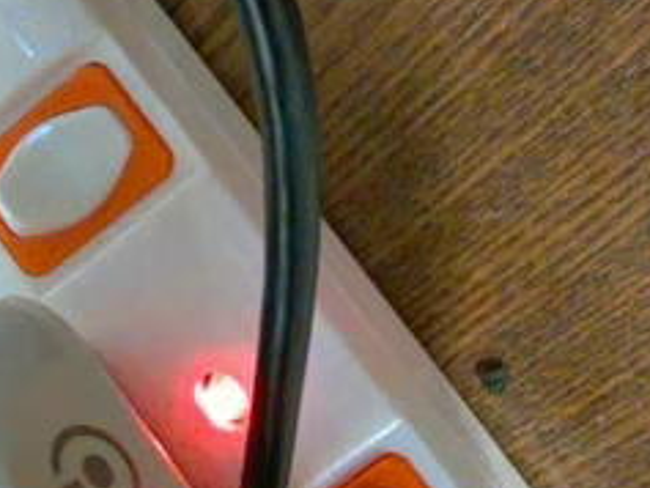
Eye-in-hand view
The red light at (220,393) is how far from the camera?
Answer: I'd estimate 9.9 cm.
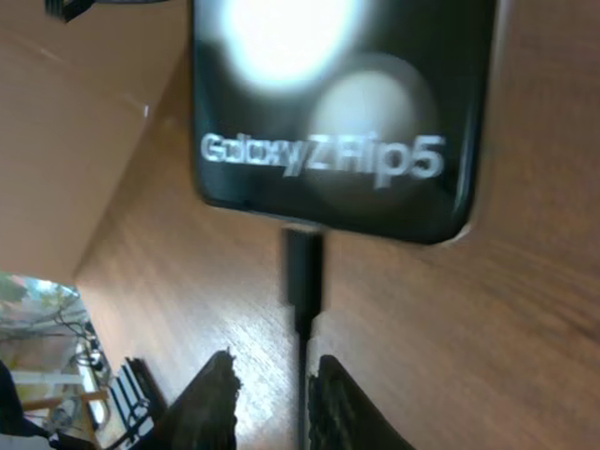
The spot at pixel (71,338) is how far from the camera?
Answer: I'd estimate 230.5 cm.
